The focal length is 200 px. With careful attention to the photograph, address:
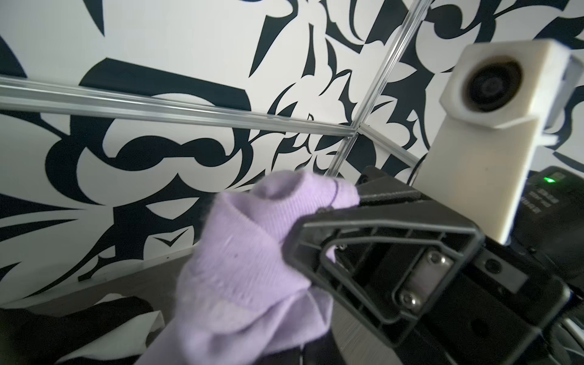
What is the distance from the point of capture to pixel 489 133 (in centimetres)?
9.5

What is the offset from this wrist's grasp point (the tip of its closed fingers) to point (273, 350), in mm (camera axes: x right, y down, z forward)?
(-6, -5, -37)

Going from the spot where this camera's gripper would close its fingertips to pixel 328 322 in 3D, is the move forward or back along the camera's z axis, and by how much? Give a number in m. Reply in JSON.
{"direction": "back", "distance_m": 0.027}

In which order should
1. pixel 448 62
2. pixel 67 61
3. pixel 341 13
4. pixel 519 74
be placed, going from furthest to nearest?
pixel 448 62, pixel 341 13, pixel 67 61, pixel 519 74

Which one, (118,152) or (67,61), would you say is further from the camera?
(118,152)

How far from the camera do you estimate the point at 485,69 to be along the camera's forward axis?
0.09m

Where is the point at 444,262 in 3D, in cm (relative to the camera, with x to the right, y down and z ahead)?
(6.4, 3.6, 8.9)

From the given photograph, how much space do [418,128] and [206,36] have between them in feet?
2.11

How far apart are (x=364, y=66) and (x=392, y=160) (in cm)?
31.6

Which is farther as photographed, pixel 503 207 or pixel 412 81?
pixel 412 81

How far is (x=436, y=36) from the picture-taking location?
614 mm

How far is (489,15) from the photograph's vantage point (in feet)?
1.74

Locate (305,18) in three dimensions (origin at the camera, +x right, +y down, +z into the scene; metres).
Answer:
(0.017, -0.323, 0.448)

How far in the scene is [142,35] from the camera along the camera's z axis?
319 mm

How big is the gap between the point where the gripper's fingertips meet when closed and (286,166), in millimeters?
631

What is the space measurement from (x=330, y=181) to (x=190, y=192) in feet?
1.79

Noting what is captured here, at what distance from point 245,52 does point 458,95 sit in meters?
0.42

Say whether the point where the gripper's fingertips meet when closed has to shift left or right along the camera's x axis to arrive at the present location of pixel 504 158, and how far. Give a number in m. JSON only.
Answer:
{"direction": "right", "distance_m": 0.094}

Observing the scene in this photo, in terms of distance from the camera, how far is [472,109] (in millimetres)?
93

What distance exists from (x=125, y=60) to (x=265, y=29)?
25.1 centimetres

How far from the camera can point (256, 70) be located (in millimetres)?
453

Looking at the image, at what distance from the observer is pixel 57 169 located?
35.3 cm

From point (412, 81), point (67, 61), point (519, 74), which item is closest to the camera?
point (519, 74)

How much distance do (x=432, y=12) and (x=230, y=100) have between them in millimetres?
656

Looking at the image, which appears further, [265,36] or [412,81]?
[412,81]

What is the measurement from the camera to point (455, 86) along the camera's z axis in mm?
98

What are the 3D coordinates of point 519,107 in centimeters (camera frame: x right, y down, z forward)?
(9.0, -2.6, 8.2)
